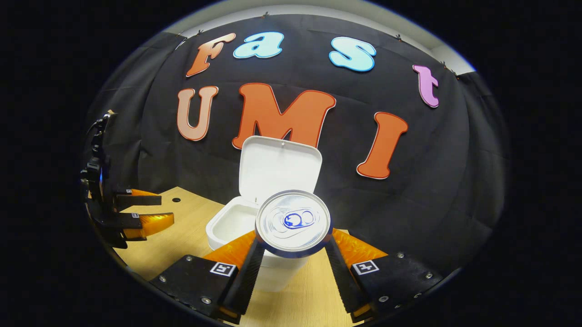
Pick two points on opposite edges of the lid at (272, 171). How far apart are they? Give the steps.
Physical span ≈ 19.0 cm
Opposite edges: (239, 166), (317, 179)
Span in the image = √((317 - 239)² + (179 - 166)²) = 79 px
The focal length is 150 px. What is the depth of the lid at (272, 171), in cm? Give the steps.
Depth = focal length × physical span / span in the image = 150 × 19.0 / 79 = 36.1 cm
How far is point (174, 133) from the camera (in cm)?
52.9
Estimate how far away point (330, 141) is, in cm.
45.7
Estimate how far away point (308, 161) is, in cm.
33.2
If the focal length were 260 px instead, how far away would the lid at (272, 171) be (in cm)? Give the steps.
Depth = focal length × physical span / span in the image = 260 × 19.0 / 79 = 62.5 cm
